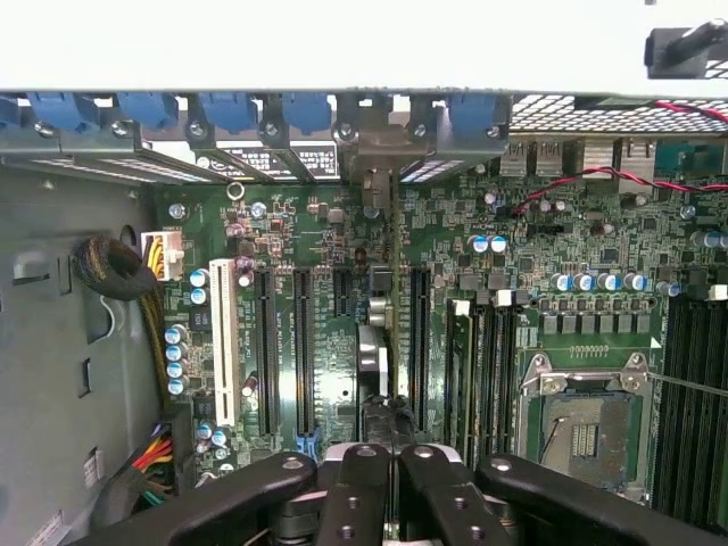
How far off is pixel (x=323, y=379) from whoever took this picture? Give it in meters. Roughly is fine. 0.24
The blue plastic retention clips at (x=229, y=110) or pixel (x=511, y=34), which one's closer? pixel (x=511, y=34)
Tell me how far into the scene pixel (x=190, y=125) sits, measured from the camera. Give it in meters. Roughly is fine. 0.12
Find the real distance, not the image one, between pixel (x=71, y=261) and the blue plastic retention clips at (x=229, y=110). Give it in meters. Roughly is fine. 0.11
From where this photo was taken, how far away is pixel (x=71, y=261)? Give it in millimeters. 171
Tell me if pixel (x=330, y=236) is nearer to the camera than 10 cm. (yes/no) No
